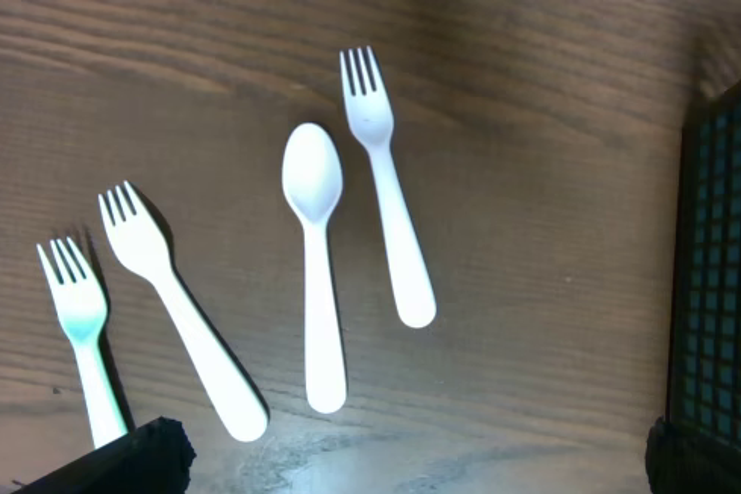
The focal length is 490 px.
the white spoon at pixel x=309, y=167 vertical misalignment, end effector frame: 0.5cm up
the slim fork at pixel x=364, y=90 offset from gripper (L/R): 2.8cm left
the white spoon offset from the fingertips along pointing direction: 20.1cm
TCP approach offset of the slim fork at pixel x=364, y=90: 22.8cm
the white spoon left-right relation to gripper: left
